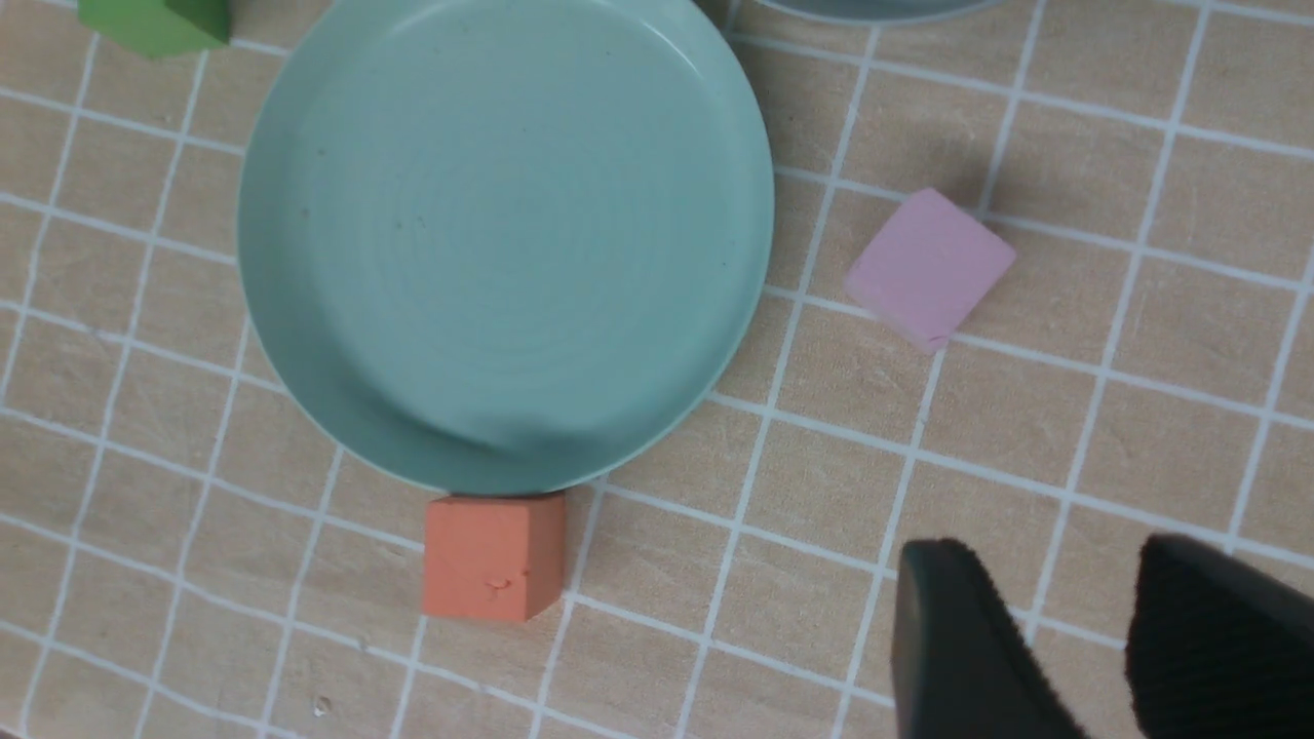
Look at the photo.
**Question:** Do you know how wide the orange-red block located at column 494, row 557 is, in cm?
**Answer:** 4.7

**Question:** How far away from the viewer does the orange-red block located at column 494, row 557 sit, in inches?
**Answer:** 11.4

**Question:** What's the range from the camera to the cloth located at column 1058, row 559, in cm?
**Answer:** 29.1

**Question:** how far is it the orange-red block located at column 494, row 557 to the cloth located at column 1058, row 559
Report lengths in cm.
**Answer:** 17.6

